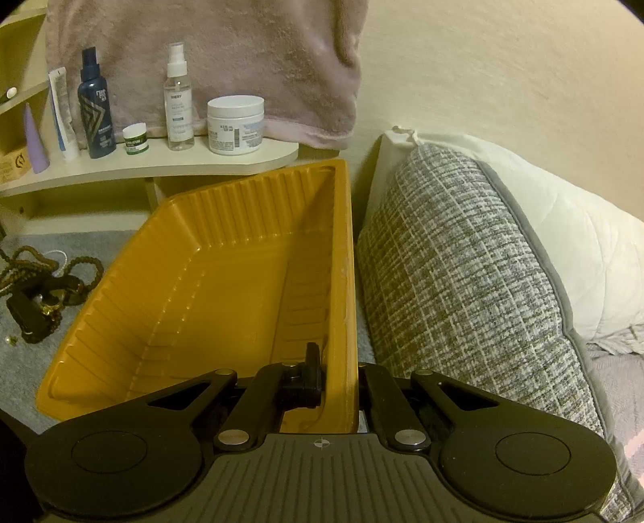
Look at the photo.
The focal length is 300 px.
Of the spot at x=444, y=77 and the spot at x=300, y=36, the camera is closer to the spot at x=300, y=36.
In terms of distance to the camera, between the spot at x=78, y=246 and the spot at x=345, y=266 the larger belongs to the spot at x=78, y=246.
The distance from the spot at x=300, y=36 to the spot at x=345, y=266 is 283 millimeters.
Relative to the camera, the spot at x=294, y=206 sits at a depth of 277 millimeters.
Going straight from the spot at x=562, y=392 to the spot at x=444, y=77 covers 406 millimeters.
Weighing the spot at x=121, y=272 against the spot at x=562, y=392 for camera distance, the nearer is the spot at x=562, y=392.
